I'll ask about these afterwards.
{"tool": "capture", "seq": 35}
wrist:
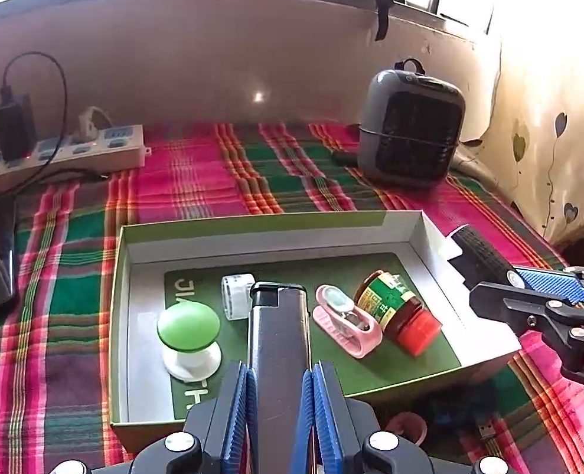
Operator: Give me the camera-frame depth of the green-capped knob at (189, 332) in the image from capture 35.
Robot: Approximately 17.4 cm.
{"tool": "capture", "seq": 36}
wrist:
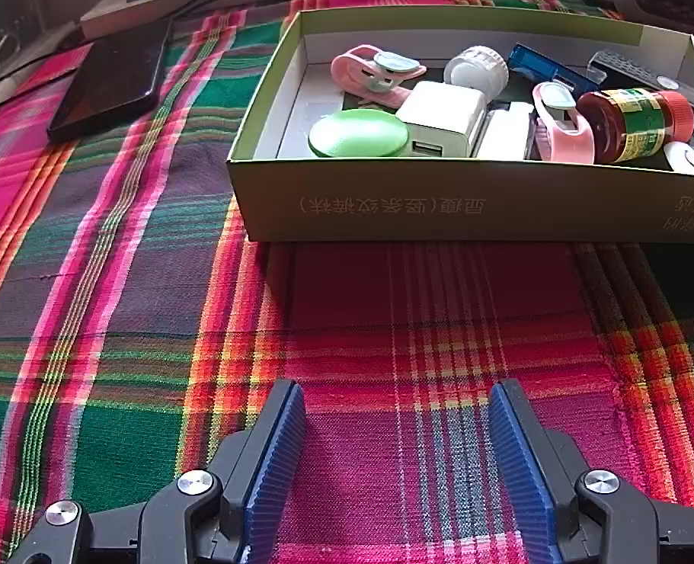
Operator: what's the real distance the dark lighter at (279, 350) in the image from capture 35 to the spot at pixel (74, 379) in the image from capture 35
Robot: I get 13.8 cm.
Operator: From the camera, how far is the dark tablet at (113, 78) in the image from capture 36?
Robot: 26.4 cm, roughly.
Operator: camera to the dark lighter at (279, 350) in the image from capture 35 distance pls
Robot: I'd say 12.0 cm.
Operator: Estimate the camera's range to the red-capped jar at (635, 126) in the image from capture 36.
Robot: 15.5 cm.
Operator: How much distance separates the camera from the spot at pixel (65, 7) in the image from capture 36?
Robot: 44.1 cm.
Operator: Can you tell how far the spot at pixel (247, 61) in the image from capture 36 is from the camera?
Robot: Depth: 26.6 cm.
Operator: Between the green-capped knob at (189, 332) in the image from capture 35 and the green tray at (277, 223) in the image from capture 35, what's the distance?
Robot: Around 11.8 cm, point to point.
